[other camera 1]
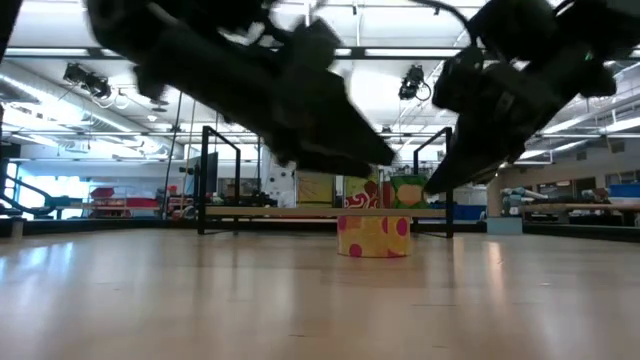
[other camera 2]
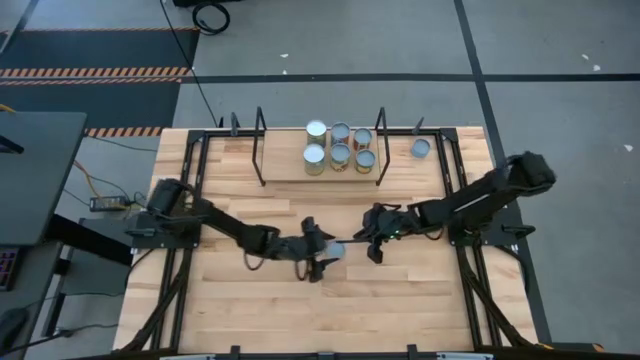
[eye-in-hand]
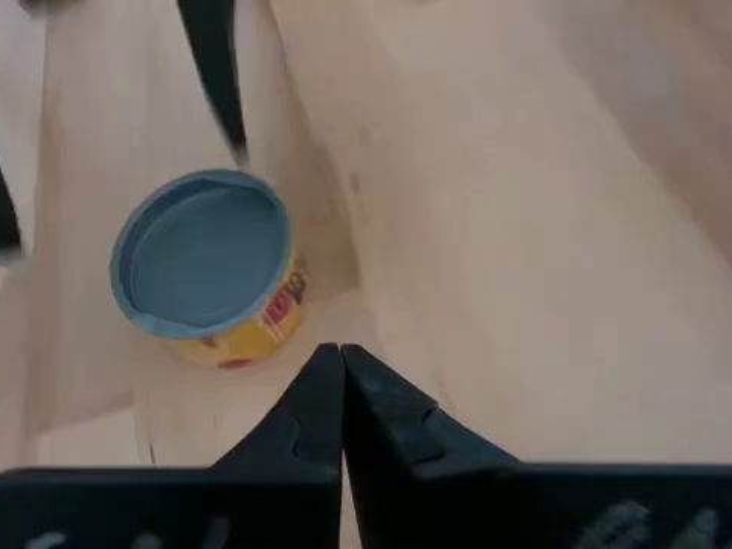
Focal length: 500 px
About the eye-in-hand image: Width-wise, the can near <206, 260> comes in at 2 inches.
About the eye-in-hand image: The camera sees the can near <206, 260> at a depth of 6 inches.
